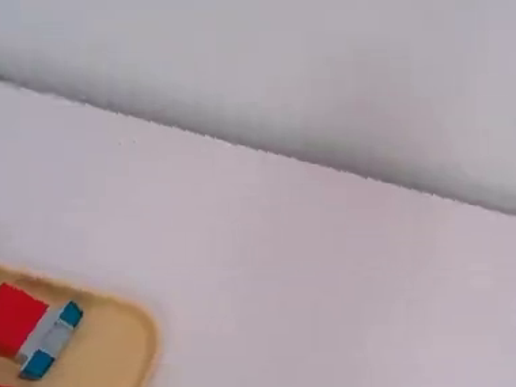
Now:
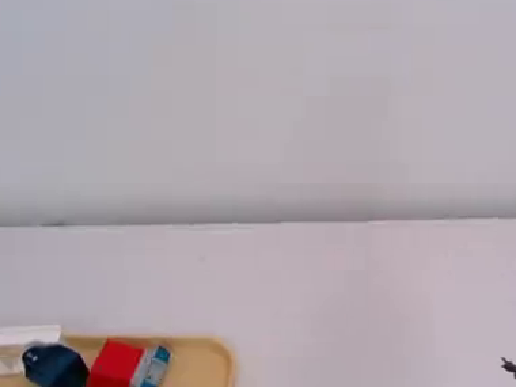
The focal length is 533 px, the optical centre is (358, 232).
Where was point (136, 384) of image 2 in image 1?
[27, 354]
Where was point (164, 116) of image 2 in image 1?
out of view
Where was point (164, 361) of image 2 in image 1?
[72, 324]
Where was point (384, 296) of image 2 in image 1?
[362, 292]
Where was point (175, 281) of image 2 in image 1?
[117, 203]
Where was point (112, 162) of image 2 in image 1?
[68, 20]
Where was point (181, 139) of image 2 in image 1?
[162, 16]
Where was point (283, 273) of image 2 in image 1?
[250, 227]
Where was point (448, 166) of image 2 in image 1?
[483, 142]
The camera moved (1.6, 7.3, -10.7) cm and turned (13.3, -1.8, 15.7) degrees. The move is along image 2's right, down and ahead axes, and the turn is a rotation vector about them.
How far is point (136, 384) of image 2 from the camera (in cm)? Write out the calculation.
Same point in image 1: (27, 354)
Lens distortion: small
With the camera's turn undone = (27, 354) rotated by (-13.3, 1.8, -15.7) degrees = (83, 583)
Shift in y = 583 - 384 = 199 px
Pixels from centre = 583 - 232 = 351 px
Depth = (focal length * move down - pixels from centre * move ahead) / shift = (533 * 7.3 - 351 * (-10.7)) / 199 = (3890.9 - (-3755.7)) / 199 = 7646.6 / 199 = 38.4 cm
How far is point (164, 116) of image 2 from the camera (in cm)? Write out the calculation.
Same point in image 1: out of view, so can't triangulate
Estimated depth: about 54.0 cm
